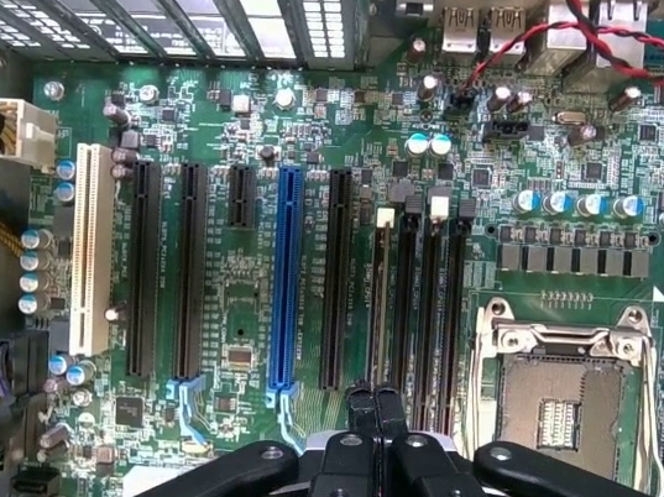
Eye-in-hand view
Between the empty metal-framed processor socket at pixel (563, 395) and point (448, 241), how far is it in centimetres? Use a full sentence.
Going straight from point (448, 241) to the empty metal-framed processor socket at pixel (563, 395) covers 7.9 centimetres.
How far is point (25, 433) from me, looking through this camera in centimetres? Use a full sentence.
The camera is separated from point (25, 433) by 19.7 centimetres.
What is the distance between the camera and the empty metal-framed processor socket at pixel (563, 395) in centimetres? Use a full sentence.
From the lens, the empty metal-framed processor socket at pixel (563, 395) is about 19.8 centimetres away.
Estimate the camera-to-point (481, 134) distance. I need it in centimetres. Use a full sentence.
In camera coordinates, point (481, 134) has a depth of 20.2 centimetres.
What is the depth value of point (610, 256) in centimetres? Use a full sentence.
The range from the camera to point (610, 256) is 19.4 centimetres.
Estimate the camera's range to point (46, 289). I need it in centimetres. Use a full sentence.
Seen from the camera, point (46, 289) lies at a depth of 20.9 centimetres.
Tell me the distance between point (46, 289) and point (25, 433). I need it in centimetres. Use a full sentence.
Taking depth into account, point (46, 289) and point (25, 433) are 6.0 centimetres apart.
